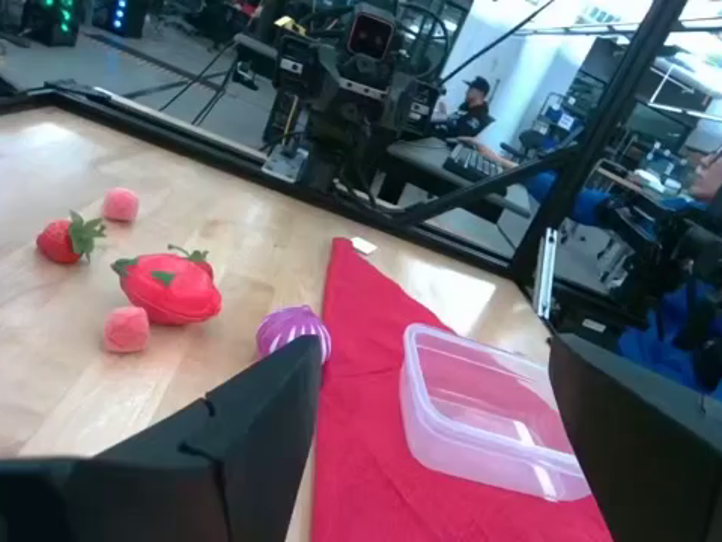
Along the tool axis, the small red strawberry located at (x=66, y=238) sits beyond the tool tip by 25 centimetres.
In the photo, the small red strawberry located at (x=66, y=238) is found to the left of the gripper.
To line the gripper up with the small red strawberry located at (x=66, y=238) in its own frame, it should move 25 centimetres to the left and 4 centimetres down.
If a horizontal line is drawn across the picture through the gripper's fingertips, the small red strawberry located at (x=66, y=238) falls above it.
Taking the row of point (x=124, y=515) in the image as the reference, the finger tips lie above it.
